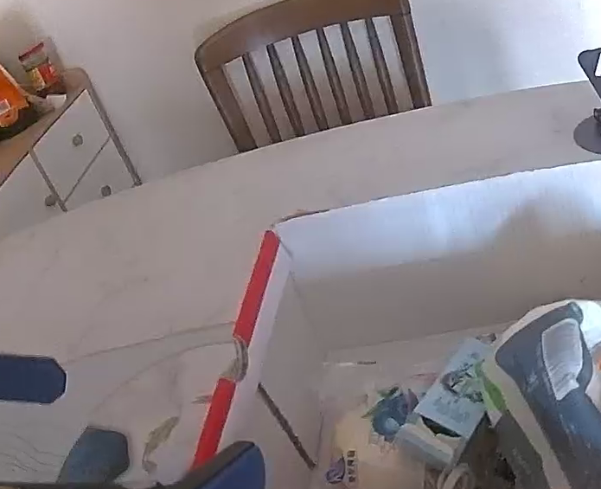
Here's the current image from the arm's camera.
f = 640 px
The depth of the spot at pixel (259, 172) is 71.0 cm.
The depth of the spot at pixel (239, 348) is 32.5 cm.
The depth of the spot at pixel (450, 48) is 128.5 cm.
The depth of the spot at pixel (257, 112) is 139.4 cm.
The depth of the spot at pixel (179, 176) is 78.6 cm.
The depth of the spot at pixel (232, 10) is 129.5 cm.
